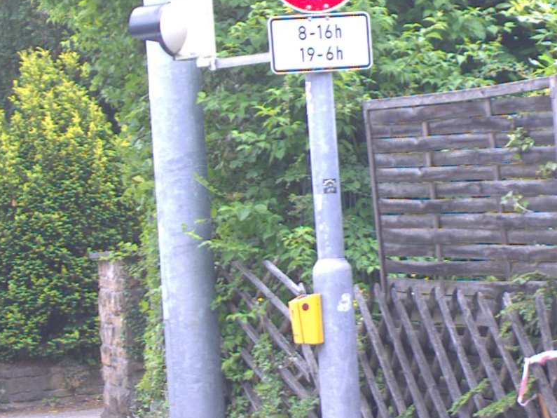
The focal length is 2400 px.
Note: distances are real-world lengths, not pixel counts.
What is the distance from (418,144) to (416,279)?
639 millimetres

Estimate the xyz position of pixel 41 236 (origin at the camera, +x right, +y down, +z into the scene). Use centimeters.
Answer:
(-204, 23, 2069)

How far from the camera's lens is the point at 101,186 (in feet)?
67.9

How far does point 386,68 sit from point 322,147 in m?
1.63

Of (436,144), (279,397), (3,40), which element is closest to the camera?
(436,144)

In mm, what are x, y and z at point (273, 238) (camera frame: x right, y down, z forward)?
(-24, 136, 11373)

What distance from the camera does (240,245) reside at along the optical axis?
1123 cm

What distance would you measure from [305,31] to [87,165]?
37.0 feet

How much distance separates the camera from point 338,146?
11155 mm

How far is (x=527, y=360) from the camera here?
872cm

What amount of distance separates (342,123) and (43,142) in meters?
9.92

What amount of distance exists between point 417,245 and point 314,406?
1.20 metres

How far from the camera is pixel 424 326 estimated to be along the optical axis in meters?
9.71

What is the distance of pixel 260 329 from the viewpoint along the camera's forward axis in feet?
37.7

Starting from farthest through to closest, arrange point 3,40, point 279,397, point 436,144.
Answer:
1. point 3,40
2. point 279,397
3. point 436,144

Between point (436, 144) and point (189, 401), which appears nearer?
point (436, 144)

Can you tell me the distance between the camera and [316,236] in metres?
10.7

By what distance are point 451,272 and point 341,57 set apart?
1.91 m

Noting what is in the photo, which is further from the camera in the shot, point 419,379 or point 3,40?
point 3,40

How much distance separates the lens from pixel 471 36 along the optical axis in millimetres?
11721

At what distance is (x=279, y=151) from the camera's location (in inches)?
441

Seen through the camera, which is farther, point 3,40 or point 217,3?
point 3,40

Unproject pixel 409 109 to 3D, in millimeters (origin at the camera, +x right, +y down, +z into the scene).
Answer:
(613, -463, 11257)
